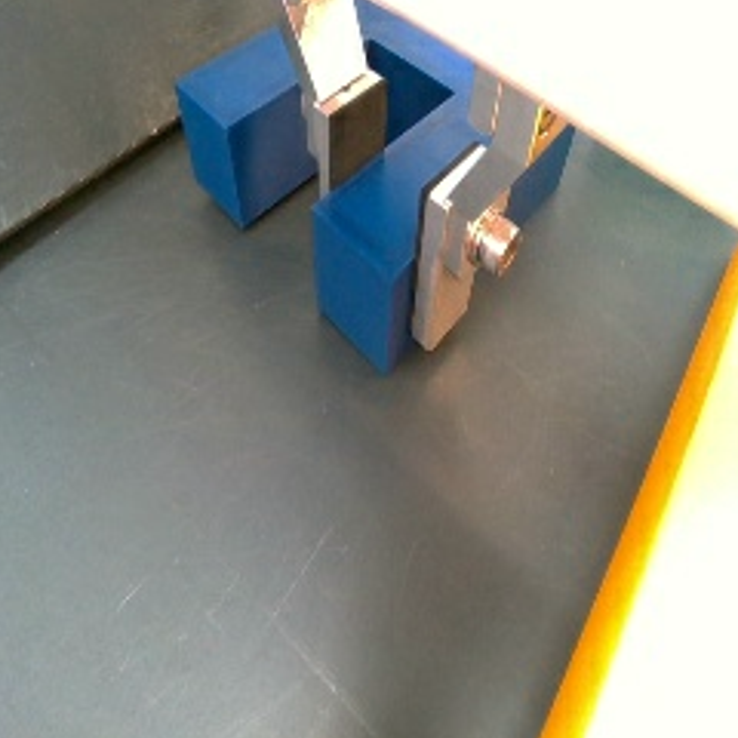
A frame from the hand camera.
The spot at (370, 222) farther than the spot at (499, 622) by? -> 3.4 cm
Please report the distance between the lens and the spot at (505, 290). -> 16.0 cm
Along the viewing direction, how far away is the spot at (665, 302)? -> 15.7 cm
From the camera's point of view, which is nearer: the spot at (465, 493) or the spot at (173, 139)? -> the spot at (465, 493)
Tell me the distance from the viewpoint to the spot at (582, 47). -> 6.4 cm
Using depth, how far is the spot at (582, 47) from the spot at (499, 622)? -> 8.7 cm
